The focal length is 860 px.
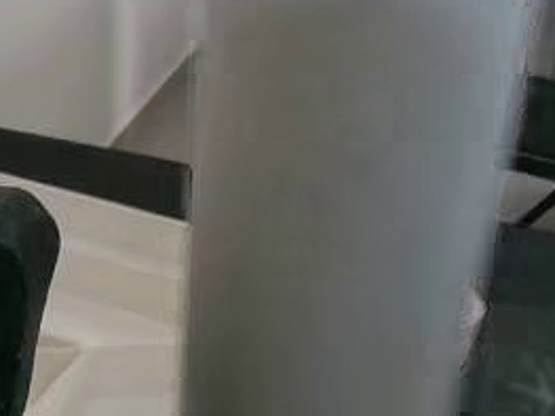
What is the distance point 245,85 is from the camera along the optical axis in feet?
0.234

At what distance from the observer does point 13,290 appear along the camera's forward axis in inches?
3.46

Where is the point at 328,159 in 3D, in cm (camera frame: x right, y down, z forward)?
(0.4, -0.4, 7.2)

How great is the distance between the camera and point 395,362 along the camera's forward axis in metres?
0.082

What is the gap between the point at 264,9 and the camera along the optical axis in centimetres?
6.6

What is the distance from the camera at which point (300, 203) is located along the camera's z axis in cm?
7.5

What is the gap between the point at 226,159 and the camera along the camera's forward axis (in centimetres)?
7.6

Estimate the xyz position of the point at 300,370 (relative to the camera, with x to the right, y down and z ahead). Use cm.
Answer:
(0.2, 1.5, 8.2)

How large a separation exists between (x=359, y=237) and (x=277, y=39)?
19 millimetres

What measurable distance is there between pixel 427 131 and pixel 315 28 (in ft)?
0.041

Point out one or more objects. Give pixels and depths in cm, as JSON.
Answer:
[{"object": "leg", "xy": [364, 129], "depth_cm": 6.9}]

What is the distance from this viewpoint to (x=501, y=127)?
0.072m

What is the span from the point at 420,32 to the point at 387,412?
3.8cm

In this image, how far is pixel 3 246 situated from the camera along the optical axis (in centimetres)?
8.6

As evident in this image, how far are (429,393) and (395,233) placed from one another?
0.020 metres
